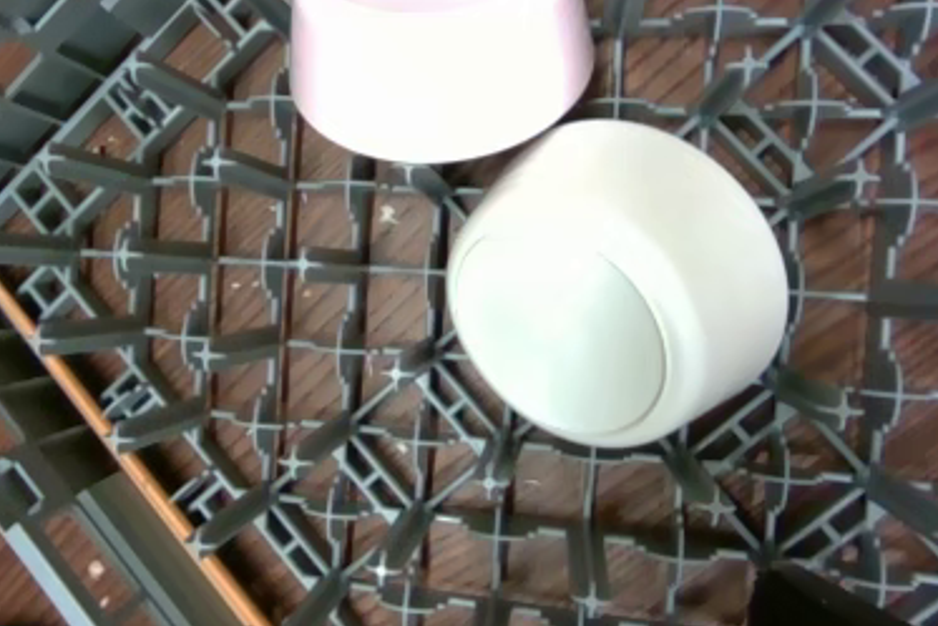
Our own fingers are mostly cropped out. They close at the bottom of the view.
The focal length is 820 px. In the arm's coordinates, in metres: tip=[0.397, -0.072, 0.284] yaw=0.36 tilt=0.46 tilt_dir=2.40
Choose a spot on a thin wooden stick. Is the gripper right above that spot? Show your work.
Thin wooden stick: pixel (225, 584)
Going straight down, the gripper lands at: (482, 386)
Error right in the image ~ -0.123 m
Error up in the image ~ -0.105 m
Image right, in the arm's axes = (cos(yaw), sin(yaw)) = (cos(0.36), sin(0.36)) = (0.936, 0.352)
Image up, in the arm's axes = (-sin(yaw), cos(yaw)) = (-0.352, 0.936)
Move = error right * image right + error up * image up = -0.123 * (0.936, 0.352) + (-0.105) * (-0.352, 0.936) = (-0.078, -0.142) m
New position = tip + move = (0.397, -0.072) + (-0.078, -0.142) = (0.319, -0.214) m
Distance to move = sqrt((-0.078)**2 + (-0.142)**2) = 0.162 m
Lined up (within 0.02 m)? 0.162 >= 0.02, so no
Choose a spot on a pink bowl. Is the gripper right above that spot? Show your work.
Pink bowl: pixel (443, 28)
Going straight down, the gripper lands at: (482, 386)
Error right in the image ~ -0.011 m
Error up in the image ~ 0.121 m
Image right, in the arm's axes = (cos(yaw), sin(yaw)) = (cos(0.36), sin(0.36)) = (0.936, 0.352)
Image up, in the arm's axes = (-sin(yaw), cos(yaw)) = (-0.352, 0.936)
Move = error right * image right + error up * image up = -0.011 * (0.936, 0.352) + 0.121 * (-0.352, 0.936) = (-0.053, 0.109) m
New position = tip + move = (0.397, -0.072) + (-0.053, 0.109) = (0.344, 0.037) m
Distance to move = sqrt((-0.053)**2 + 0.109**2) = 0.121 m
Lined up (within 0.02 m)? 0.121 >= 0.02, so no
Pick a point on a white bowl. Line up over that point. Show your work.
White bowl: pixel (617, 270)
Going straight down, the gripper lands at: (482, 386)
Error right in the image ~ 0.043 m
Error up in the image ~ 0.043 m
Image right, in the arm's axes = (cos(yaw), sin(yaw)) = (cos(0.36), sin(0.36)) = (0.936, 0.352)
Image up, in the arm's axes = (-sin(yaw), cos(yaw)) = (-0.352, 0.936)
Move = error right * image right + error up * image up = 0.043 * (0.936, 0.352) + 0.043 * (-0.352, 0.936) = (0.025, 0.055) m
New position = tip + move = (0.397, -0.072) + (0.025, 0.055) = (0.422, -0.017) m
Distance to move = sqrt(0.025**2 + 0.055**2) = 0.060 m
Lined up before moving (within 0.02 m)? 0.060 >= 0.02, so no
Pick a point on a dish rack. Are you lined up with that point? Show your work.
Dish rack: pixel (380, 576)
Going straight down, the gripper lands at: (482, 386)
Error right in the image ~ -0.052 m
Error up in the image ~ -0.100 m
Image right, in the arm's axes = (cos(yaw), sin(yaw)) = (cos(0.36), sin(0.36)) = (0.936, 0.352)
Image up, in the arm's axes = (-sin(yaw), cos(yaw)) = (-0.352, 0.936)
Move = error right * image right + error up * image up = -0.052 * (0.936, 0.352) + (-0.100) * (-0.352, 0.936) = (-0.013, -0.112) m
New position = tip + move = (0.397, -0.072) + (-0.013, -0.112) = (0.384, -0.184) m
Distance to move = sqrt((-0.013)**2 + (-0.112)**2) = 0.113 m
Lined up (within 0.02 m)? 0.113 >= 0.02, so no
